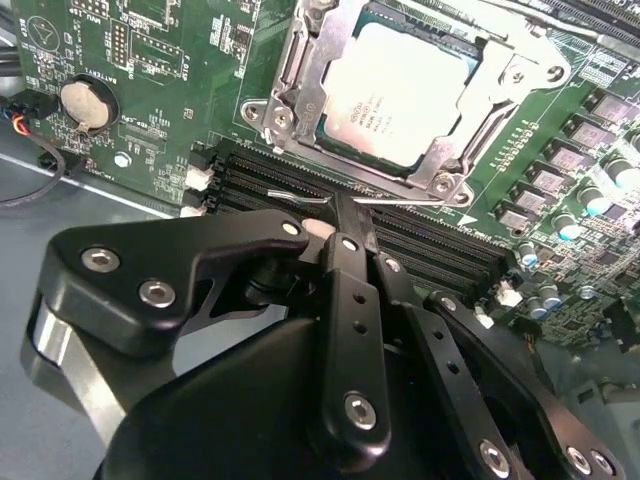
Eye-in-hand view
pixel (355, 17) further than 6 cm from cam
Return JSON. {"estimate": true}
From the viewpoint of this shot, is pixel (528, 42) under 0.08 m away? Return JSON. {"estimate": false}
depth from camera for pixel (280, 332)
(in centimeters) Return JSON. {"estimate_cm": 8.2}
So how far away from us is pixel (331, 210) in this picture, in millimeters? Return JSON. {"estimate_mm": 144}
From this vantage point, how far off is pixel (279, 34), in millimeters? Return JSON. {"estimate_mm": 139}
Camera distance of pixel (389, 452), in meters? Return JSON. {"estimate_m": 0.067}
